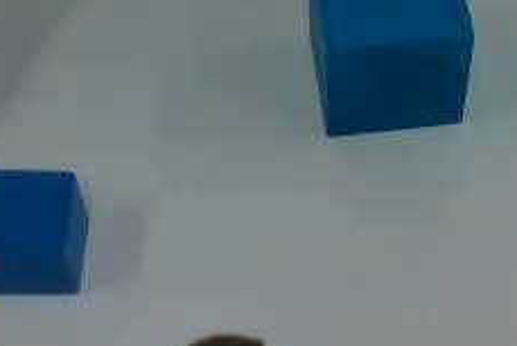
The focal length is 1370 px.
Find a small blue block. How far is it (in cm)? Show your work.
Pixel: (30, 229)
Edges: (30, 170), (30, 295)
Size in the image = 295 − 170 = 125 px
Actual size ≈ 4.0 cm
Distance from the camera = focal length × actual size / size in the image = 1370 × 4.0 / 125 = 43.8 cm
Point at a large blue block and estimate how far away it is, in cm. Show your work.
Pixel: (389, 30)
Edges: (313, 39), (472, 23)
Size in the image = √((472 − 313)² + (39 − 23)²) = 160 px
Actual size ≈ 5.3 cm
Distance from the camera = focal length × actual size / size in the image = 1370 × 5.3 / 160 = 45.4 cm
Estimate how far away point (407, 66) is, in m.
0.459
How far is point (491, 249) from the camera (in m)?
0.454
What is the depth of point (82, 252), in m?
0.449
